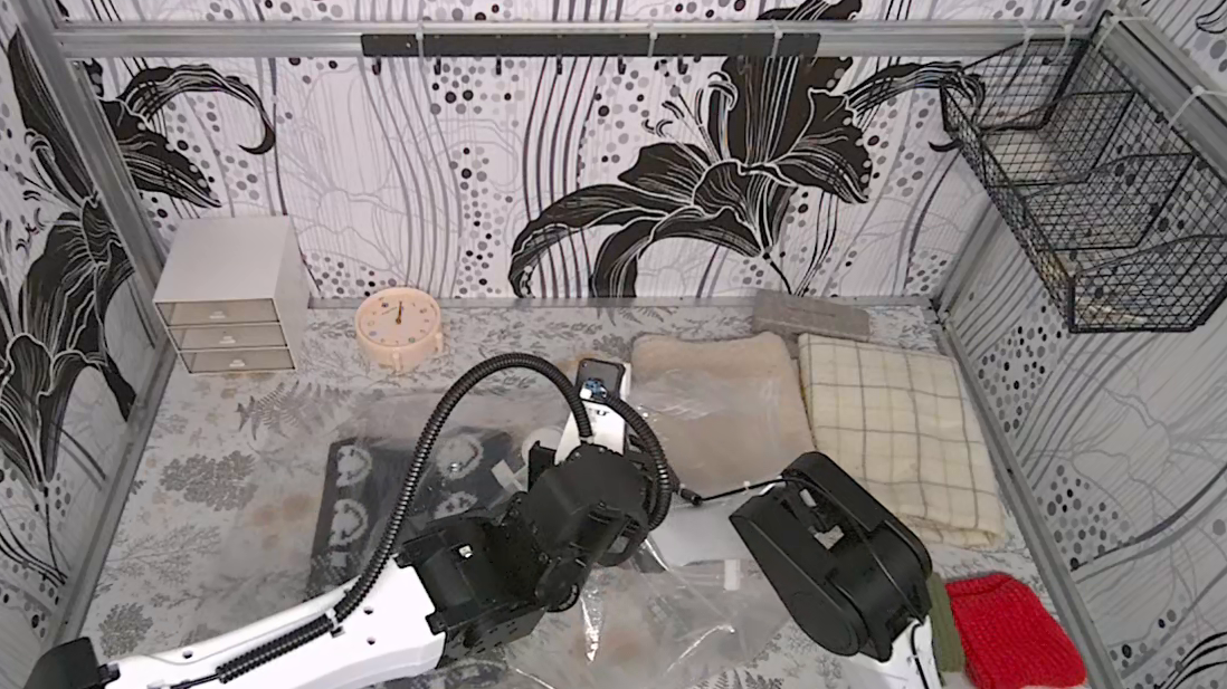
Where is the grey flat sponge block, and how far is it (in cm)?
(785, 313), 117.9 cm
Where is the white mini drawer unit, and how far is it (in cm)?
(230, 292), 108.7 cm
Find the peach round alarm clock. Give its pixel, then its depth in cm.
(396, 327), 117.0 cm
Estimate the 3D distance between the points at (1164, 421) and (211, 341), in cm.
112.6
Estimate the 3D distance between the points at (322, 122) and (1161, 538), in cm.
107.0
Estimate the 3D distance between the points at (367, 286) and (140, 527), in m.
0.474
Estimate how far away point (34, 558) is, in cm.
93.1
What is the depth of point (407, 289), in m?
1.250
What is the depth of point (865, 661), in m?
0.585
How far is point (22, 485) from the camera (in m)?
0.914
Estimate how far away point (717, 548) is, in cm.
69.0
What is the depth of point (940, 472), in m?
0.988
